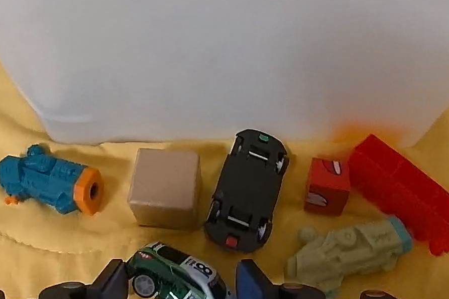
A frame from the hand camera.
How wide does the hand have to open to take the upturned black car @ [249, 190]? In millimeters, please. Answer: 31 millimeters.
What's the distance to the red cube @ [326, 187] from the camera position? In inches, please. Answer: 6.9 inches.
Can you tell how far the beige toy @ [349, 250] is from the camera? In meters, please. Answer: 0.164 meters.
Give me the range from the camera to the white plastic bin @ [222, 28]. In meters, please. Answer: 0.135 meters.
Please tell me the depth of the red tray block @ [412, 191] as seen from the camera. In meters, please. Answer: 0.166 meters.
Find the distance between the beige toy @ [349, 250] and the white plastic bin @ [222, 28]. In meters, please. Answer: 0.115 meters.
